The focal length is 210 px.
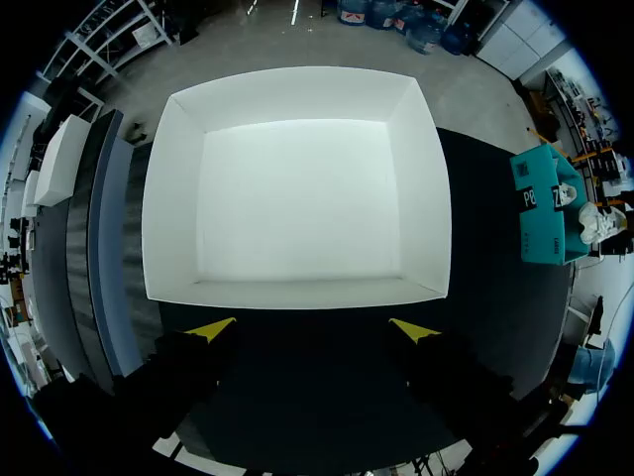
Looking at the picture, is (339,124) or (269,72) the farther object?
(339,124)

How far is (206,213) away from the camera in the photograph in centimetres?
34.3

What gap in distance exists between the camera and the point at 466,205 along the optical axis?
351 mm

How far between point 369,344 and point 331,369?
3.46 inches

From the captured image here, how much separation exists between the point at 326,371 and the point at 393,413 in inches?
8.93

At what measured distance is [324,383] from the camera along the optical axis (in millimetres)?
346

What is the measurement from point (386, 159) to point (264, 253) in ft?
0.907

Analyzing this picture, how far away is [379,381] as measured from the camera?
1.138ft

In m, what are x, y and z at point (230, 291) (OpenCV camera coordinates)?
(-0.120, 0.068, 0.276)

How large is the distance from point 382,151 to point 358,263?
210 millimetres

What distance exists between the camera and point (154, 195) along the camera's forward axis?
22.1 cm

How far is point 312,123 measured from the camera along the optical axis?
344 mm

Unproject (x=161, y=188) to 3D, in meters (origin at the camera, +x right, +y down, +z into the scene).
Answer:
(-0.221, -0.078, 0.237)

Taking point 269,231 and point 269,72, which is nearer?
point 269,72

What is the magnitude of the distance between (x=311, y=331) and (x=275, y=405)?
20.6cm

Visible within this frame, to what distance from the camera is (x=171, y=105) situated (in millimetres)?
217

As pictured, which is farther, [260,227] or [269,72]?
[260,227]

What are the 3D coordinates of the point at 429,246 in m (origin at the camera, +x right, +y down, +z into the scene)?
(0.153, 0.004, 0.249)

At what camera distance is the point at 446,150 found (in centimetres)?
35.1

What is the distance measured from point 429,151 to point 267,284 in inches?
12.18

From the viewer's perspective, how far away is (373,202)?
346 millimetres
